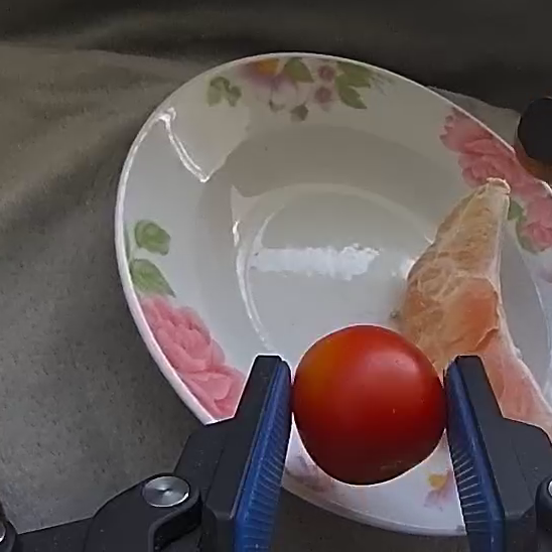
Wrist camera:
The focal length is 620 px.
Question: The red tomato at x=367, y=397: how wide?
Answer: 29 millimeters.

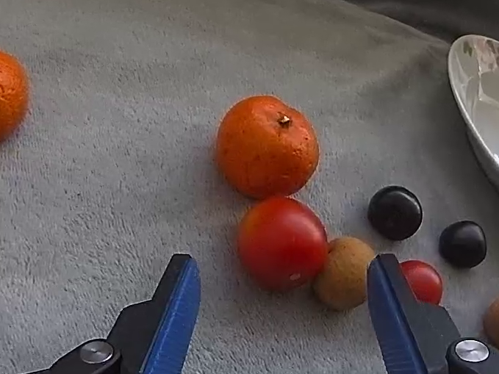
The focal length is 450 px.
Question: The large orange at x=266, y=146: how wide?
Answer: 39 millimeters.

